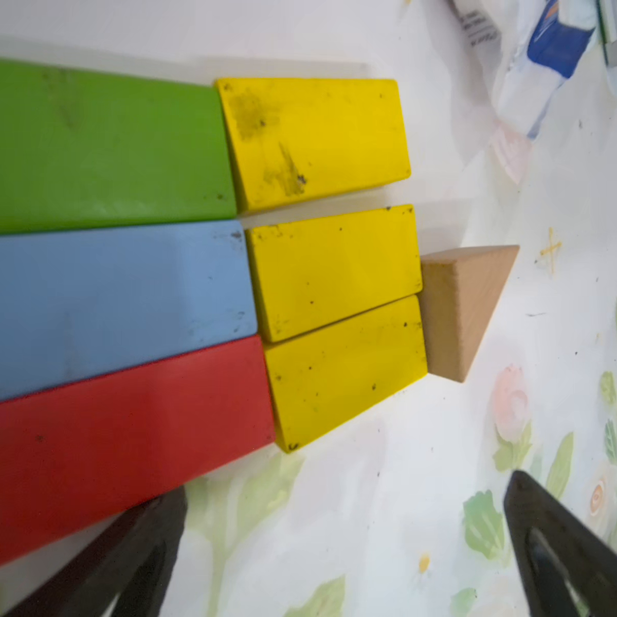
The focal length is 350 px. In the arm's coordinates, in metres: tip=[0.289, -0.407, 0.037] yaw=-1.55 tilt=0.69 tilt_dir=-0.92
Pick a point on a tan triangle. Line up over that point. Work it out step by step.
Tan triangle: pixel (458, 310)
Where the gripper would land: (300, 446)
Error right in the picture: about 0.047 m
Error up in the picture: about 0.044 m
Picture right, in the arm's axes = (cos(yaw), sin(yaw)) = (cos(-1.55), sin(-1.55)) = (0.021, -1.000)
Picture up, in the arm's axes = (-sin(yaw), cos(yaw)) = (1.000, 0.021)
Move = error right * picture right + error up * picture up = 0.047 * (0.021, -1.000) + 0.044 * (1.000, 0.021) = (0.045, -0.046) m
Goal = tip + move = (0.289, -0.407) + (0.045, -0.046) = (0.334, -0.453) m
Distance to move = sqrt(0.045^2 + (-0.046)^2) = 0.064 m
Already lined up (within 0.02 m)? 0.064 >= 0.02, so no
